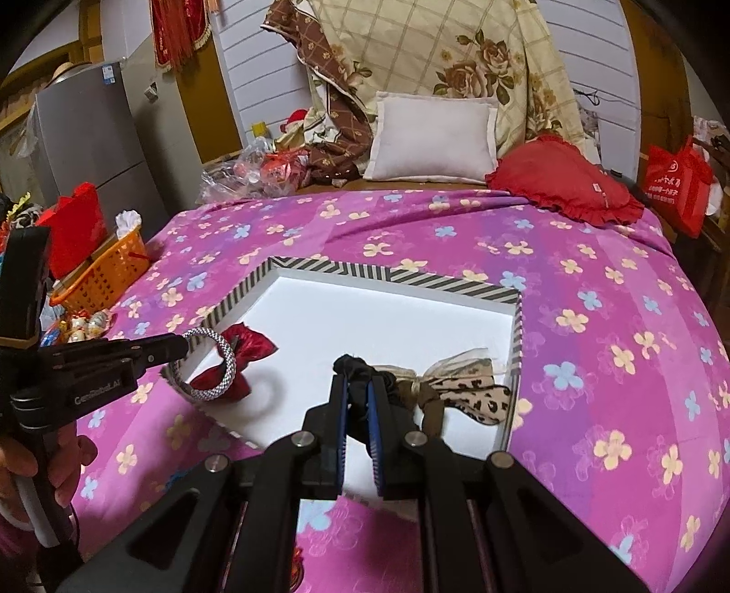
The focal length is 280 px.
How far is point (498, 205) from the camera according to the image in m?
0.46

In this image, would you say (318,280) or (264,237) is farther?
(264,237)

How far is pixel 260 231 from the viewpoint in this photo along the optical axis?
0.56m

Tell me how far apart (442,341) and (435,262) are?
0.14m

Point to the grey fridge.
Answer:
[87, 137]

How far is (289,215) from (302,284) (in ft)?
0.95

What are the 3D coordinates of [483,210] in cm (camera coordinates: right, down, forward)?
(24.8, -19.2, 46.1)

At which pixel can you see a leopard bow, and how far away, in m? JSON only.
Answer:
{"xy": [475, 397], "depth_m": 0.185}

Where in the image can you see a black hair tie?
(354,365)

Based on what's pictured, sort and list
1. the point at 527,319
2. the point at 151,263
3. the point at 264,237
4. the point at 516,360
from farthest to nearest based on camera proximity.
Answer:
1. the point at 151,263
2. the point at 264,237
3. the point at 527,319
4. the point at 516,360

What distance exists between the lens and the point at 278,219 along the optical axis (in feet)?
1.90

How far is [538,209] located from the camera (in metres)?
0.44

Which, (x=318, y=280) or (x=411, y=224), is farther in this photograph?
(x=411, y=224)

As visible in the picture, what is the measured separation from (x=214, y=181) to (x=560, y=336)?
1.02 meters

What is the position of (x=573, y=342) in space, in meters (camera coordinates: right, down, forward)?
(0.229, 0.031, 0.222)

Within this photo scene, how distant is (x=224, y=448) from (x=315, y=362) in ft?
0.40

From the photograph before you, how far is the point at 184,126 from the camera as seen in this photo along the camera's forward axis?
1.11 m

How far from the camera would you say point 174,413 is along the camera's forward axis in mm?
249

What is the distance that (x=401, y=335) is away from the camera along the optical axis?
0.910 ft

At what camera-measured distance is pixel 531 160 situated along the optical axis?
1.641ft
